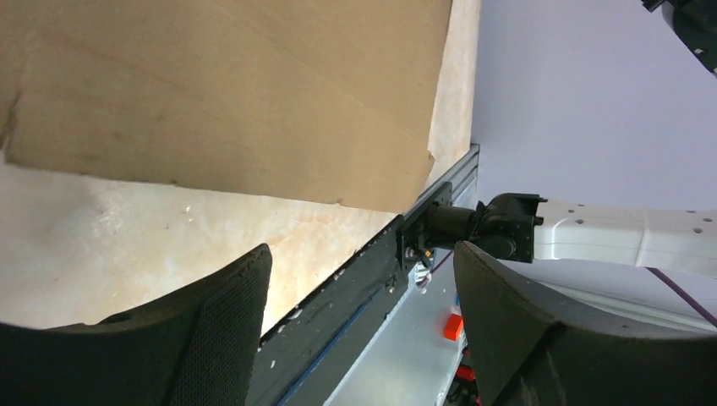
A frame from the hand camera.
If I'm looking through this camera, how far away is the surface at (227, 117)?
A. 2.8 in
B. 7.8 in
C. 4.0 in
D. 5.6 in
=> B.
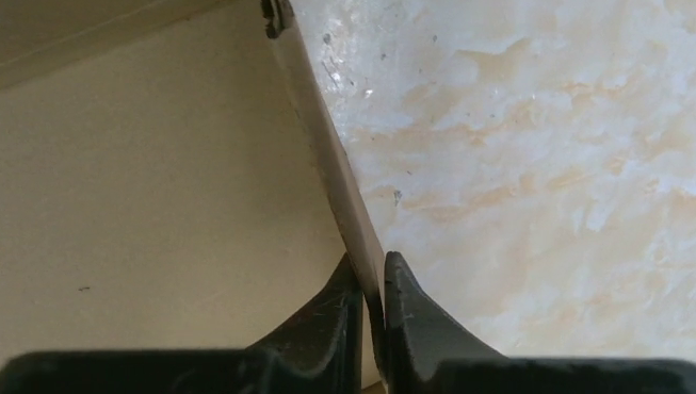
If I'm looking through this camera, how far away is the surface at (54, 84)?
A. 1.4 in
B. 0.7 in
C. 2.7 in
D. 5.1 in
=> D.
